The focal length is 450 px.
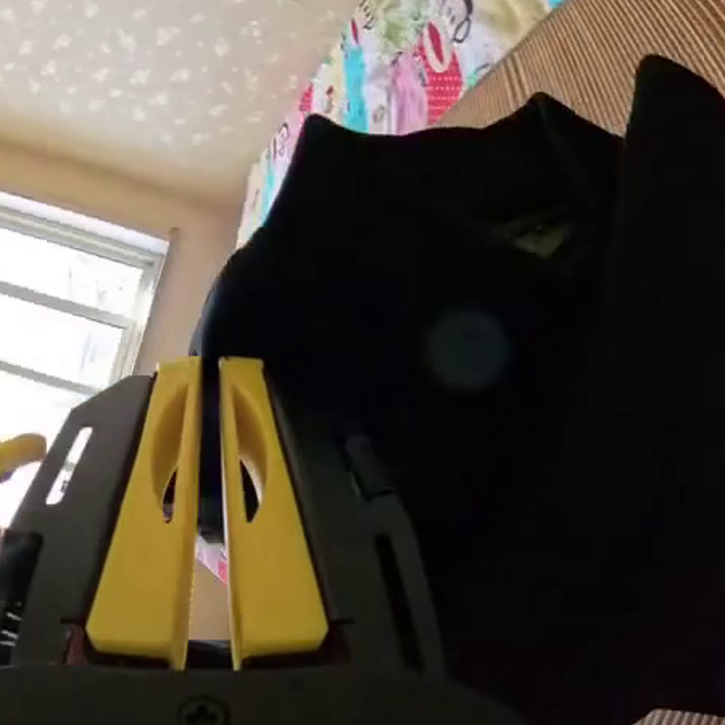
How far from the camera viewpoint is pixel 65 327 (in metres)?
1.933

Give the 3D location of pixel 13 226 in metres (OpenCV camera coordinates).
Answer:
(-1.758, -0.752, 1.823)

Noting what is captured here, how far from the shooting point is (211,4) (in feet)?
3.681

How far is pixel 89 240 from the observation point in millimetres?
2008

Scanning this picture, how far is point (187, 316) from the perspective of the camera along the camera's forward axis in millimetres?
2092

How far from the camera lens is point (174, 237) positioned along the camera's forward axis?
82.33 inches

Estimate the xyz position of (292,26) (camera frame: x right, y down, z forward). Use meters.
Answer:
(-0.141, -1.051, 1.214)

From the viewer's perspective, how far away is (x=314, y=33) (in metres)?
1.237

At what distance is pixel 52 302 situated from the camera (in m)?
1.901

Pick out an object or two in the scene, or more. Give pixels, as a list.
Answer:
- black shirt (622, 387)

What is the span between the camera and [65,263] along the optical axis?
1.966 metres
